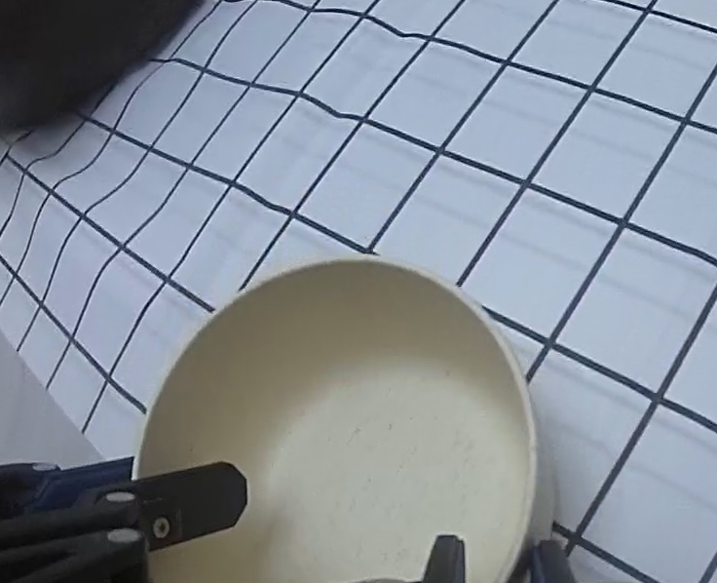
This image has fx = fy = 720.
Input: If I'm looking through this camera, how far away is the spot at (657,33)? In cm, please.
Output: Approximately 25.4 cm
Input: Give an estimate of the distance between the spot at (197,496) and the spot at (657,33). In cm, please.
Output: Approximately 23.1 cm
Input: Distance between the spot at (153,5) and the spot at (381,105) please
In cm, please.
Output: Approximately 16.5 cm
Input: Which has the larger distance to the camera, the spot at (51,183) or the spot at (397,365)?
Output: The spot at (51,183)
Input: need distance the spot at (51,183) to the spot at (380,345)
In cm, please.
Output: Approximately 26.0 cm
Input: What's the depth of the spot at (153,5) in this frame? In cm, please.
Output: Approximately 36.6 cm
Input: How far off is the spot at (197,496) from whoever took this picture? In cm, please.
Output: Approximately 17.4 cm
